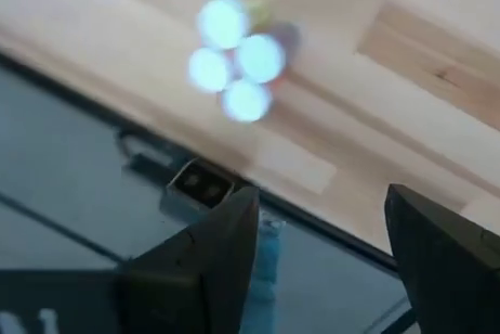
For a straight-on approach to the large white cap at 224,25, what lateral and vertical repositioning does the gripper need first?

Left by 4 cm and up by 5 cm

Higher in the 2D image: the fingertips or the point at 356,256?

The fingertips

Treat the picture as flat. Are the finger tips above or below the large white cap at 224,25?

Below

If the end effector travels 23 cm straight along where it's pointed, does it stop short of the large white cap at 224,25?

Nope

